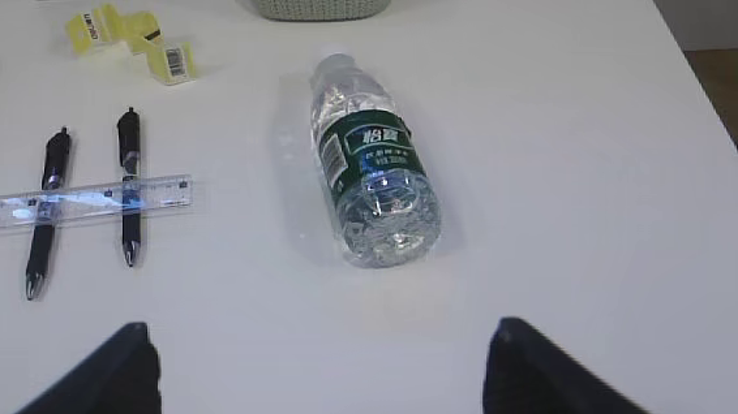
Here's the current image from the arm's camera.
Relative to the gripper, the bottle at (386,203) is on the right.
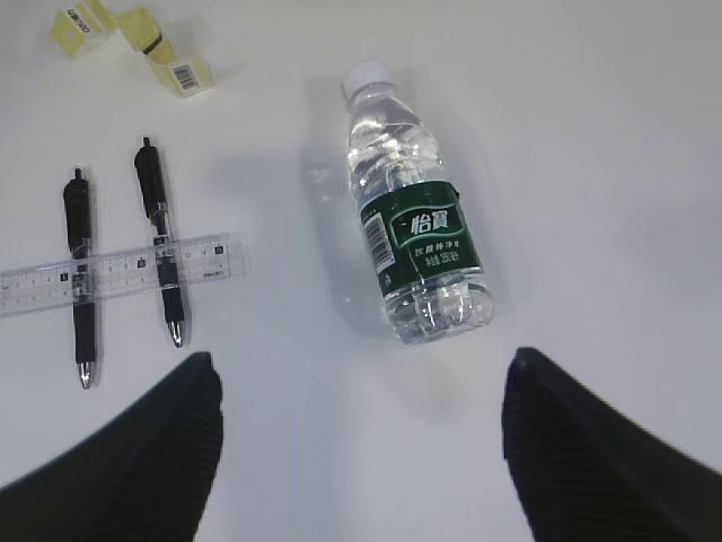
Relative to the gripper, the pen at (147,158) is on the left.
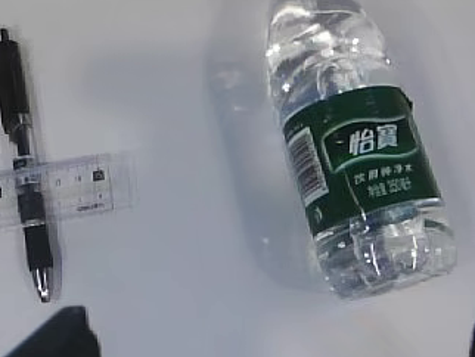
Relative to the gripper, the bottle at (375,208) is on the right.
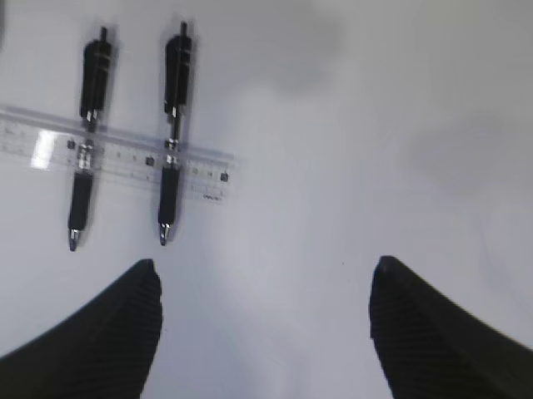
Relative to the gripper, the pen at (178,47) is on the left.
